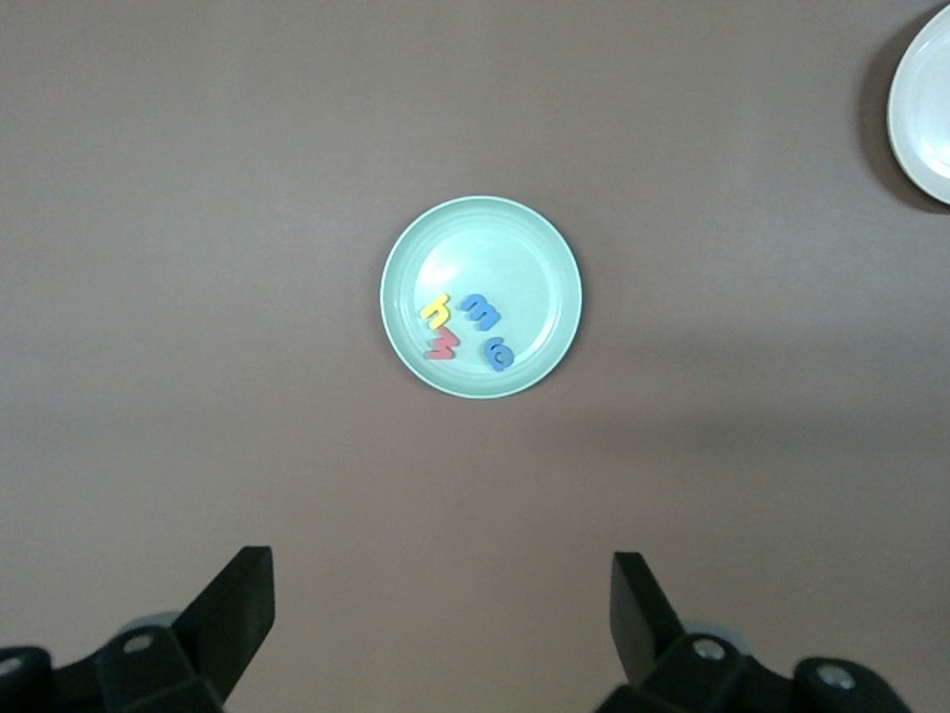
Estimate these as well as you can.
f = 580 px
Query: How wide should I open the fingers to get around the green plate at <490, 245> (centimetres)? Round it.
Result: It's about 20 centimetres across.
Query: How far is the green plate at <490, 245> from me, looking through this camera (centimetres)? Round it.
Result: I'd estimate 58 centimetres.
